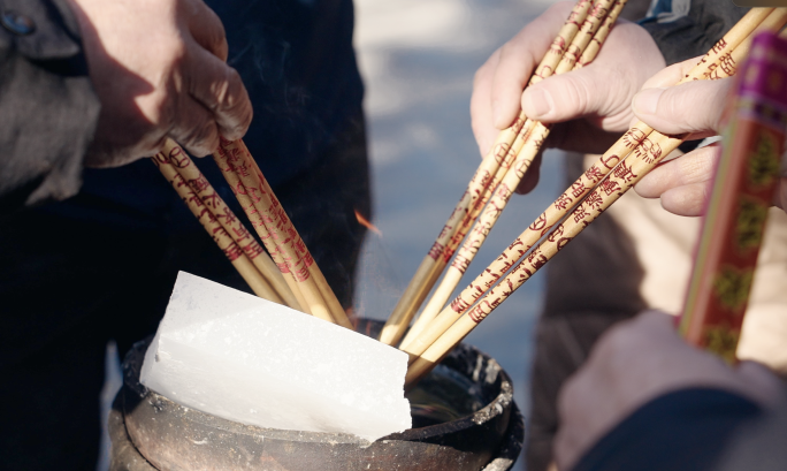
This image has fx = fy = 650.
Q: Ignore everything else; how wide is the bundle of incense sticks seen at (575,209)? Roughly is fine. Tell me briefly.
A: Probably around 29 mm.
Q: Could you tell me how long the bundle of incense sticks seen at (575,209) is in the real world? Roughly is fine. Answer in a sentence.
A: I'd say 380 mm.
